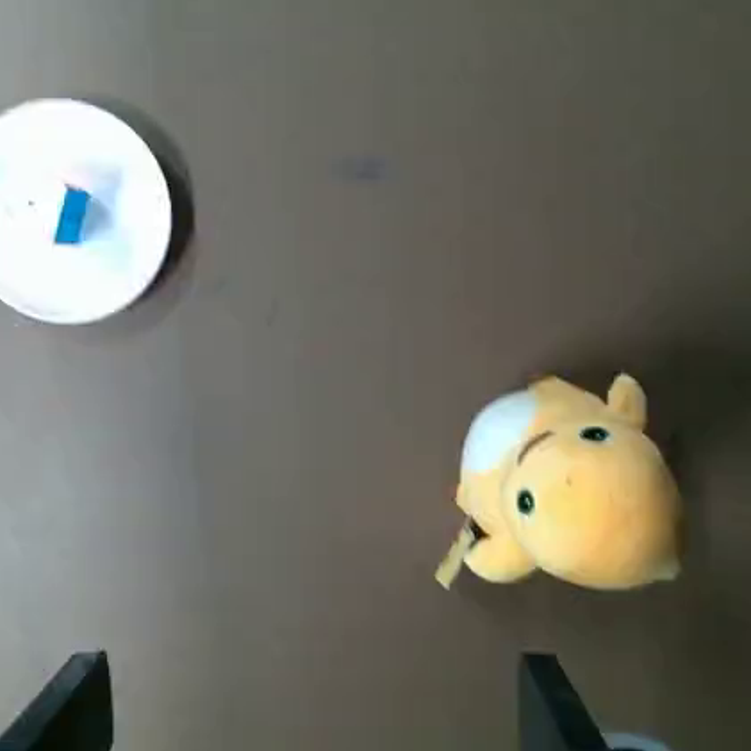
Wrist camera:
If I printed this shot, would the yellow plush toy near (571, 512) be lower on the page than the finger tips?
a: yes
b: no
b
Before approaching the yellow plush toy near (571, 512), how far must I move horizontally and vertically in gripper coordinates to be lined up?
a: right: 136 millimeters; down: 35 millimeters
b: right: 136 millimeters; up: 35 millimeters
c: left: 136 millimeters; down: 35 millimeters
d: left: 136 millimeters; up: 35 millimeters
a
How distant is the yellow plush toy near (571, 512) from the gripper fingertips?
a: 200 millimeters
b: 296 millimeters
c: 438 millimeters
b
